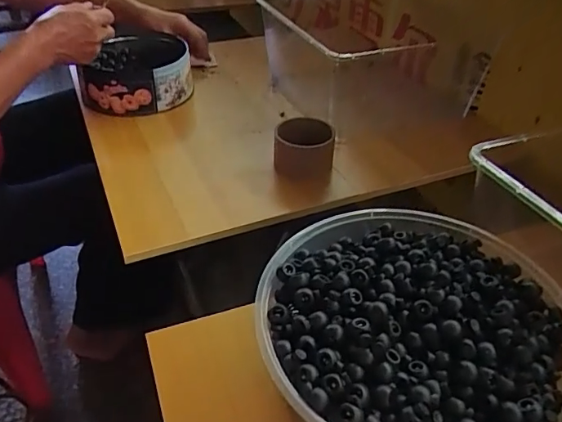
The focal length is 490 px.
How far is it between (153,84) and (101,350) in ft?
1.970

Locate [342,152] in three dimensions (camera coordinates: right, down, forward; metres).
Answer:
(0.095, -0.090, 0.748)

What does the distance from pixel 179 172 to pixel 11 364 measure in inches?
17.90

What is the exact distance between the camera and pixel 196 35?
0.931 meters

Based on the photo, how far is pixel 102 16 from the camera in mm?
768

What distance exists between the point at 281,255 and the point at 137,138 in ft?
1.559

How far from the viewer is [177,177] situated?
2.441 feet

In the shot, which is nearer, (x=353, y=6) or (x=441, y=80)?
(x=441, y=80)

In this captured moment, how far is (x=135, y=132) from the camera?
0.815 meters

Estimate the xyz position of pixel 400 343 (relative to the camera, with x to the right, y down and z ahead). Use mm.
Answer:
(86, 95, 349)

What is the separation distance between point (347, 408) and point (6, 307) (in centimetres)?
72.0

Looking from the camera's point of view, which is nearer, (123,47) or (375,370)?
(375,370)

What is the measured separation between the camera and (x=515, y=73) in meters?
0.776

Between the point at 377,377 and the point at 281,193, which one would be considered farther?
the point at 281,193

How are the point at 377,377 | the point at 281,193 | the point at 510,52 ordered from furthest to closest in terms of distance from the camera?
the point at 510,52 → the point at 281,193 → the point at 377,377

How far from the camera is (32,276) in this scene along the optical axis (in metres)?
1.310

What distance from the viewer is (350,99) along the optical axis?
0.873m

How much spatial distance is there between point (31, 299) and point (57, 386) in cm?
32.8

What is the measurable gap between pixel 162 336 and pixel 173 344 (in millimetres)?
13

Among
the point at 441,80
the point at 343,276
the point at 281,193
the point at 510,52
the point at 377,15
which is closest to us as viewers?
the point at 343,276

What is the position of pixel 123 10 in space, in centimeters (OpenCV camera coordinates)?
(-29.9, -38.1, 92.3)

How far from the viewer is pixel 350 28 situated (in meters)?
1.200

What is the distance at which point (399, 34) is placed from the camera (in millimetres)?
1013
